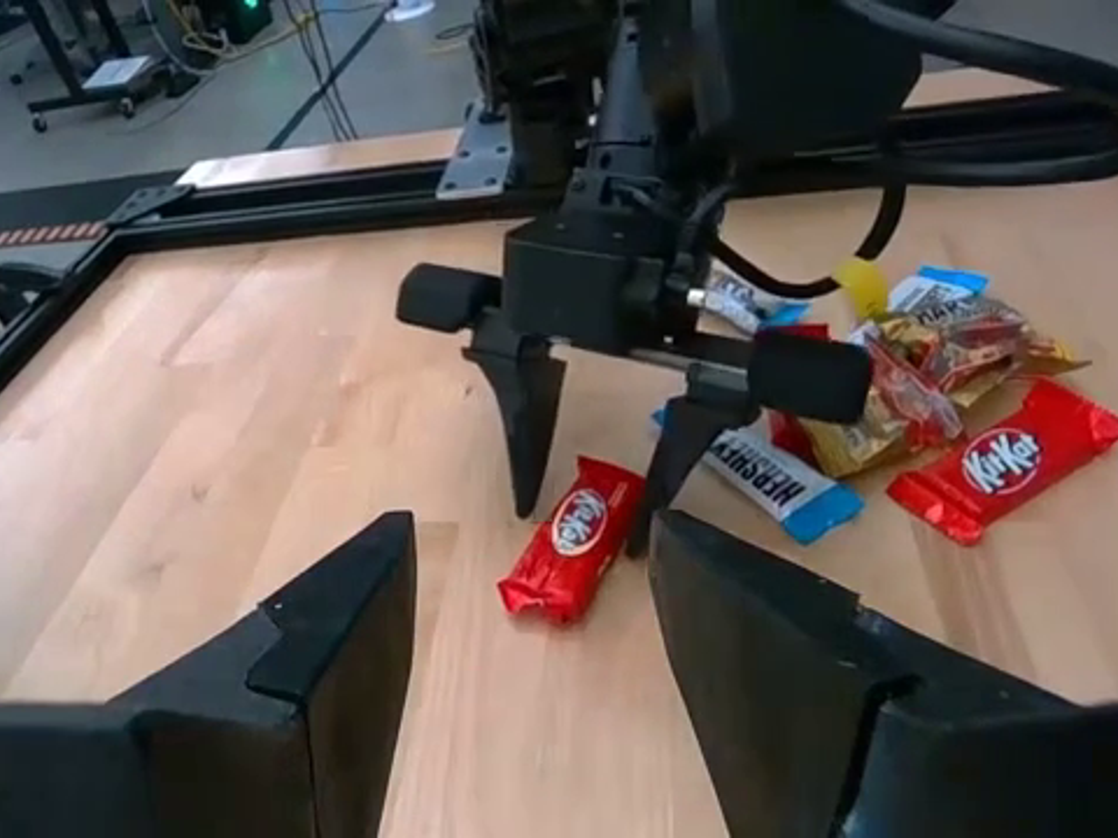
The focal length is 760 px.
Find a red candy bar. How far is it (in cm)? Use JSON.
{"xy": [1060, 431], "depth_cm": 30.6}
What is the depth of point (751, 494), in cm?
32.3
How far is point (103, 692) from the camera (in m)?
0.318
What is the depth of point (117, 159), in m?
3.545
